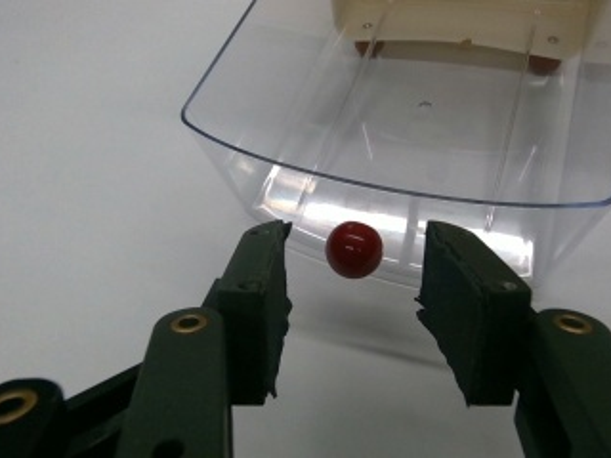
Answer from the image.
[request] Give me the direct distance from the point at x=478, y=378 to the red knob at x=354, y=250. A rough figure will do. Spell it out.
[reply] six centimetres
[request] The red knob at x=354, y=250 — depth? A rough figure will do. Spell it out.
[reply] twelve centimetres
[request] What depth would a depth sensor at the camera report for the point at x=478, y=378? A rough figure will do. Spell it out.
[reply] seven centimetres
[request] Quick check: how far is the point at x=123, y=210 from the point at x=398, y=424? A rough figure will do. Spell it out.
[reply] fifteen centimetres
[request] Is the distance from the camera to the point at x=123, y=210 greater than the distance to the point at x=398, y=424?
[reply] yes
